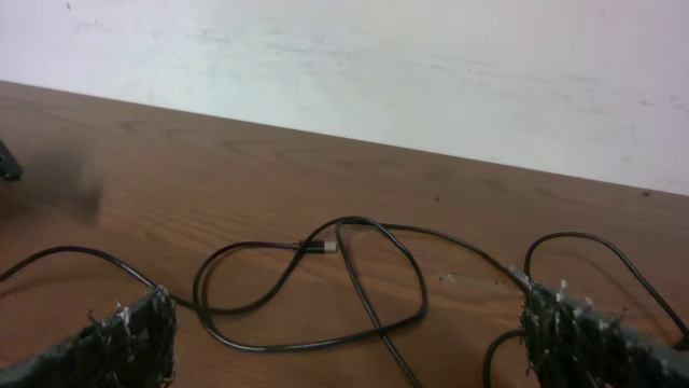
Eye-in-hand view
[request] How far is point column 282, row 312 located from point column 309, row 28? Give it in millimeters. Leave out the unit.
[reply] 443
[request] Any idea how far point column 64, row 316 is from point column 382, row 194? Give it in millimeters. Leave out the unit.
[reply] 352
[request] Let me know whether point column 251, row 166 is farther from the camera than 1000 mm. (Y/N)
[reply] N
